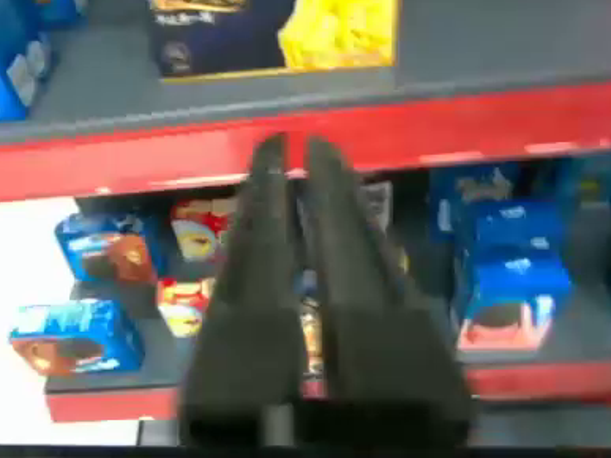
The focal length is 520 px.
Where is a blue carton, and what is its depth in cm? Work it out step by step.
Position in the image: (74, 337)
Edge pixels: (11, 341), (137, 332)
Size in pixels = √((137 - 11)² + (341 - 332)²) = 126 px
Actual size ≈ 13.9 cm
Depth = focal length × actual size / size in pixels = 520 × 13.9 / 126 = 57.4 cm
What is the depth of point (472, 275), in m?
0.544
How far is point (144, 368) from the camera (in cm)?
61.8
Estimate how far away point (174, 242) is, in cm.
72.4
